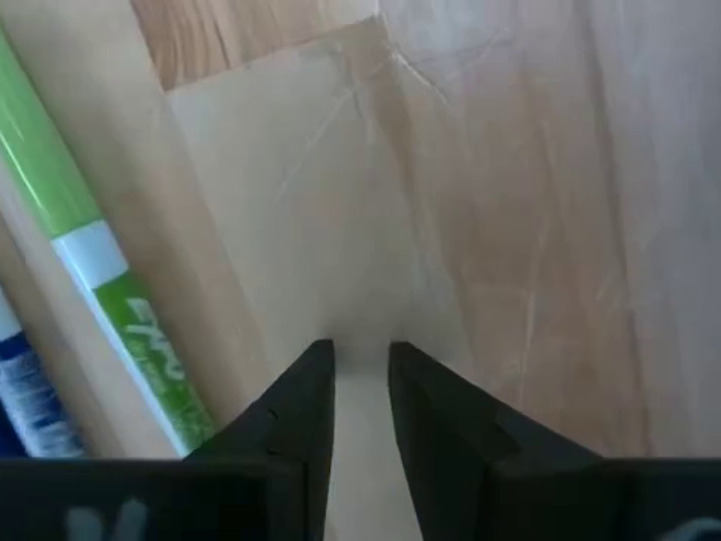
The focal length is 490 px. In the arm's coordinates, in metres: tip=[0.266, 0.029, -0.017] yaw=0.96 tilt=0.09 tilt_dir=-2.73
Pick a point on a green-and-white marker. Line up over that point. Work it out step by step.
Green-and-white marker: pixel (74, 226)
Going straight down, the gripper lands at: (361, 356)
Error right in the image ≈ -0.056 m
Error up in the image ≈ 0.031 m
Image right, in the arm's axes = (cos(yaw), sin(yaw)) = (cos(0.96), sin(0.96)) = (0.574, 0.819)
Image up, in the arm's axes = (-sin(yaw), cos(yaw)) = (-0.819, 0.574)
Move = error right × image right + error up × image up = -0.056 × (0.574, 0.819) + 0.031 × (-0.819, 0.574) = (-0.058, -0.028) m
New position = tip + move = (0.266, 0.029) + (-0.058, -0.028) = (0.208, 0.001) m
Distance to move = √((-0.058)² + (-0.028)²) = 0.064 m
Lined up before the move (within 0.02 m)? 0.064 ≥ 0.02, so no
